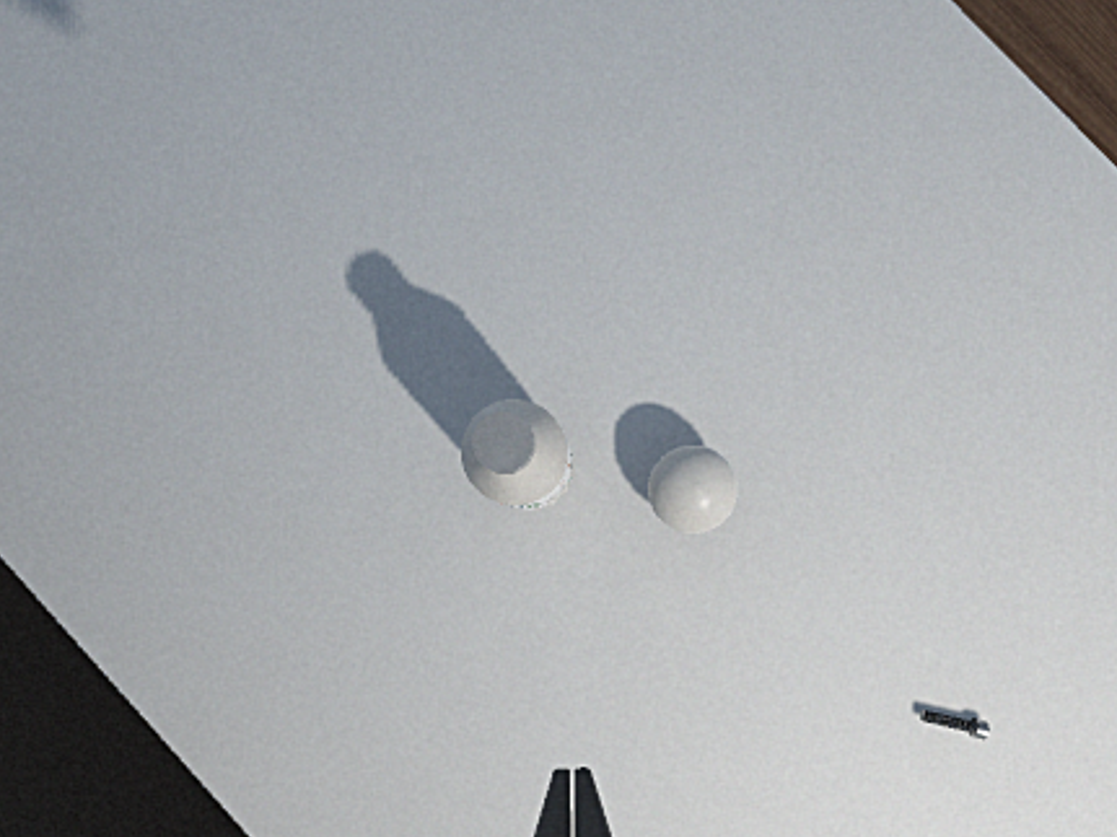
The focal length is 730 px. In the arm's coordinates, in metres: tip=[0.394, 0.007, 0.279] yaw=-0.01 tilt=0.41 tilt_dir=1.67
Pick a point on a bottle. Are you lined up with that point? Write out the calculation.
Bottle: at (514, 452)
Spot straight below the gripper: (596, 602)
Offset right in the picture ~ -0.038 m
Offset up in the picture ~ 0.088 m
Picture right, in the arm's axes = (cos(yaw), sin(yaw)) = (cos(-0.01), sin(-0.01)) = (1.000, -0.010)
Picture up, in the arm's axes = (-sin(yaw), cos(yaw)) = (0.010, 1.000)
Move = offset right * picture right + offset up * picture up = -0.038 * (1.000, -0.010) + 0.088 * (0.010, 1.000) = (-0.037, 0.088) m
Target = tip + move = (0.394, 0.007) + (-0.037, 0.088) = (0.357, 0.095) m
Length of the move = sqrt((-0.037)**2 + 0.088**2) = 0.095 m
Lined up (within 0.02 m)? 0.095 >= 0.02, so no
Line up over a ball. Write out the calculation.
Ball: at (693, 488)
Spot straight below the gripper: (596, 602)
Offset right in the picture ~ 0.059 m
Offset up in the picture ~ 0.073 m
Picture right, in the arm's axes = (cos(yaw), sin(yaw)) = (cos(-0.01), sin(-0.01)) = (1.000, -0.010)
Picture up, in the arm's axes = (-sin(yaw), cos(yaw)) = (0.010, 1.000)
Move = offset right * picture right + offset up * picture up = 0.059 * (1.000, -0.010) + 0.073 * (0.010, 1.000) = (0.060, 0.072) m
Target = tip + move = (0.394, 0.007) + (0.060, 0.072) = (0.454, 0.079) m
Length of the move = sqrt(0.060**2 + 0.072**2) = 0.094 m
Lined up before the move (within 0.02 m)? 0.094 >= 0.02, so no
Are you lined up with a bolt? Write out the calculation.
Bolt: at (957, 724)
Spot straight below the gripper: (596, 602)
Offset right in the picture ~ 0.236 m
Offset up in the picture ~ -0.082 m
Picture right, in the arm's axes = (cos(yaw), sin(yaw)) = (cos(-0.01), sin(-0.01)) = (1.000, -0.010)
Picture up, in the arm's axes = (-sin(yaw), cos(yaw)) = (0.010, 1.000)
Move = offset right * picture right + offset up * picture up = 0.236 * (1.000, -0.010) + (-0.082) * (0.010, 1.000) = (0.235, -0.084) m
Target = tip + move = (0.394, 0.007) + (0.235, -0.084) = (0.629, -0.077) m
Length of the move = sqrt(0.235**2 + (-0.084)**2) = 0.250 m
Lined up (within 0.02 m)? 0.250 >= 0.02, so no
